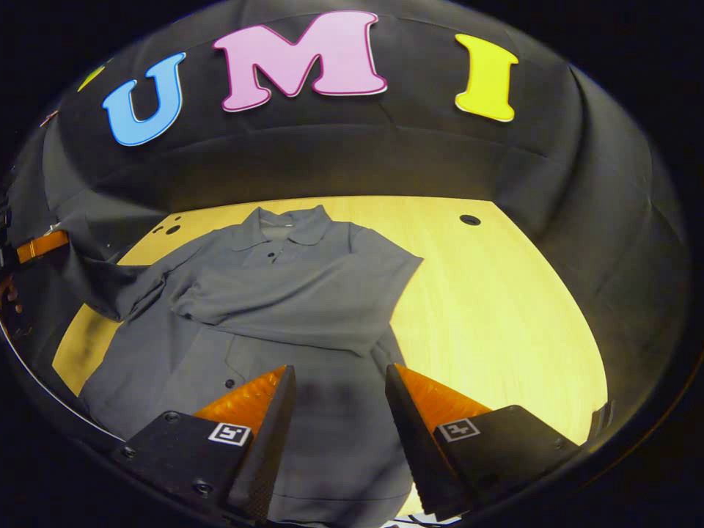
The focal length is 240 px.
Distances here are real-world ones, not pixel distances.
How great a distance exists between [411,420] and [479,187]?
0.689m

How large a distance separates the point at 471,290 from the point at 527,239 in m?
0.287

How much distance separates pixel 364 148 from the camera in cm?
49.9

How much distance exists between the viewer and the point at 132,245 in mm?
584

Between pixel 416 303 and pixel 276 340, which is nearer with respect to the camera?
pixel 276 340

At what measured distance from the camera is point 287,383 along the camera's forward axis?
113mm

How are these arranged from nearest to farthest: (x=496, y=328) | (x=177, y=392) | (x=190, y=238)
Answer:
(x=177, y=392)
(x=496, y=328)
(x=190, y=238)

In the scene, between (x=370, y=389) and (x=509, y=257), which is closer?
(x=370, y=389)

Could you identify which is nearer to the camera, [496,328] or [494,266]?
[496,328]

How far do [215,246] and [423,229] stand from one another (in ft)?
1.528

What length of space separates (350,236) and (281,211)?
0.823 ft

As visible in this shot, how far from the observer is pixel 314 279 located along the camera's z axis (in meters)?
0.348

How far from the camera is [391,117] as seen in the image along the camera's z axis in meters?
0.423

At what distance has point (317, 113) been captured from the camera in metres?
0.411

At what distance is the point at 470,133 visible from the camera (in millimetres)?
436

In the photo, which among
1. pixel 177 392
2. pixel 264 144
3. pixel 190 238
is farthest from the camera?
pixel 190 238

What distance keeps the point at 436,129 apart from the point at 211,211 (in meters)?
0.705

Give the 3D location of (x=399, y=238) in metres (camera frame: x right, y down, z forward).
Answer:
(0.096, -0.058, 0.469)

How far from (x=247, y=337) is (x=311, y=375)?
0.106 metres

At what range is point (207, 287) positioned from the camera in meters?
0.339

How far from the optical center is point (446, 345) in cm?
26.8

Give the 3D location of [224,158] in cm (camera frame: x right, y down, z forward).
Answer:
(-32.8, -31.8, 49.4)

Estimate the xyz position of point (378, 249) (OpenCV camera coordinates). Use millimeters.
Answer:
(46, -29, 414)
